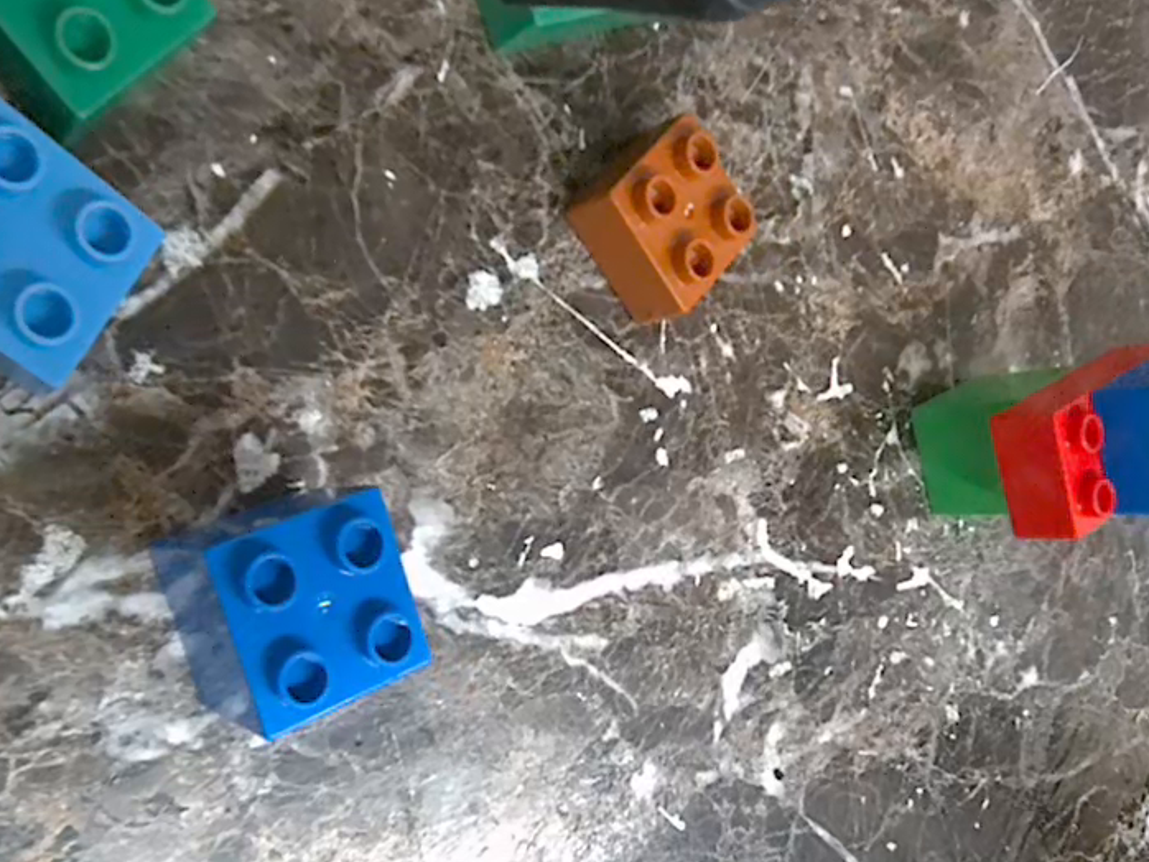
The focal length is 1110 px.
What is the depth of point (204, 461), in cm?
21.3
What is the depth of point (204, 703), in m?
0.213
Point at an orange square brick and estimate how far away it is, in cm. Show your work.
Pixel: (659, 222)
Opposite edges: (607, 276), (730, 178)
Span in the image = sqrt((730 - 607)^2 + (276 - 178)^2) = 157 px
Physical span: about 3.6 cm
Depth = focal length * physical span / span in the image = 1110 * 3.6 / 157 = 25.5 cm
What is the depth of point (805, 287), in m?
0.305
